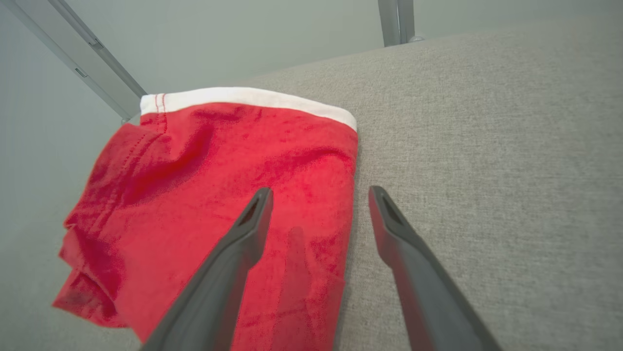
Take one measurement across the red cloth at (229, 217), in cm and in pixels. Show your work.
Actual size ~ 16.1 cm
Edges: (79, 200), (349, 232)
Apparent size = sqrt((349 - 79)**2 + (232 - 200)**2) = 272 px
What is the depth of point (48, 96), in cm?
74.8
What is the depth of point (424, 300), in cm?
6.3
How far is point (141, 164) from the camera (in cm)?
14.6
